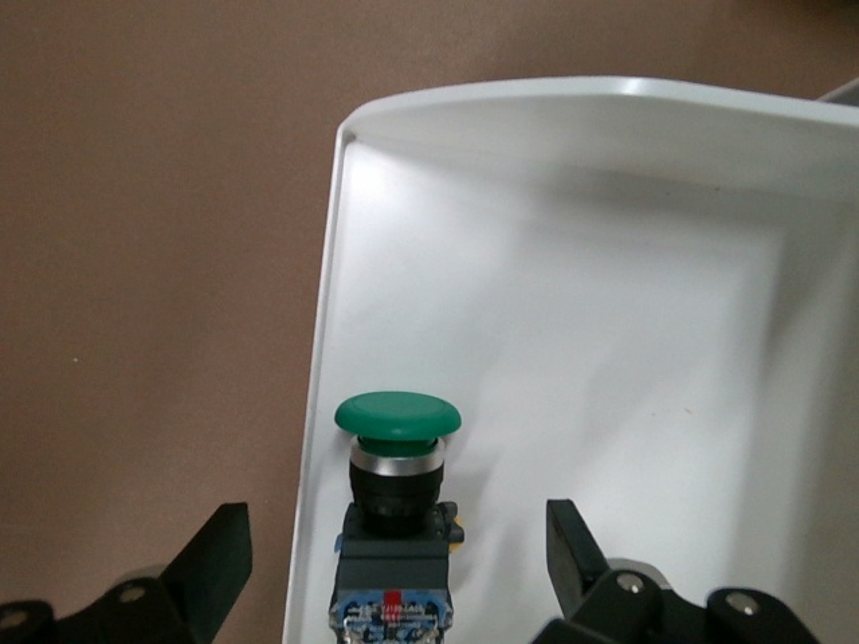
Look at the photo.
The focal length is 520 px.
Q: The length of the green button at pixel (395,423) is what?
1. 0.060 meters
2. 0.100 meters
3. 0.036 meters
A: 3
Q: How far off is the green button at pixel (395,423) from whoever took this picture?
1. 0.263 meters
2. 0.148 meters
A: 2
